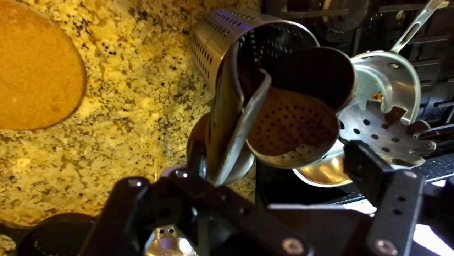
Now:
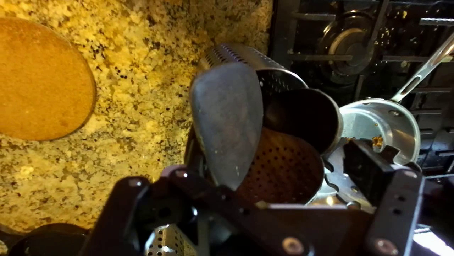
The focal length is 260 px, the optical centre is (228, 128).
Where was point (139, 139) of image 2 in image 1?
[136, 119]
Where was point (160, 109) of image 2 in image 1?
[155, 85]
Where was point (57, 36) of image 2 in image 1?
[36, 13]
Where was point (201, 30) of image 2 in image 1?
out of view
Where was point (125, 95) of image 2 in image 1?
[117, 72]
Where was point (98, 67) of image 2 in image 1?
[83, 45]
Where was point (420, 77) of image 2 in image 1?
[419, 24]
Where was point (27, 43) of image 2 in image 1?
[3, 24]
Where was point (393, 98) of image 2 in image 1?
[393, 49]
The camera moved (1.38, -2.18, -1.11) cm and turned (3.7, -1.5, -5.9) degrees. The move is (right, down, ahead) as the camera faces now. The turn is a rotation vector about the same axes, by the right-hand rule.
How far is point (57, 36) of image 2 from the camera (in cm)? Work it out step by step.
In image 1: (36, 13)
Lens distortion: small
Corrected for the turn = (36, 13) rotated by (-3.7, 1.5, 5.9) degrees = (63, 17)
Parallax in y = 17 - 36 = -19 px
Pixels from centre = 17 - 128 = -111 px
Depth = (focal length * move down - pixels from centre * move ahead) / parallax = (260 * (-2.18) - (-111) * (-1.11)) / (-19) = (-566.8 - 123.21) / (-19) = -690.01 / (-19) = 36.3 cm
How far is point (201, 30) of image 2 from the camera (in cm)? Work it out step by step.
In image 1: out of view, so can't triangulate
Depth: about 39.6 cm
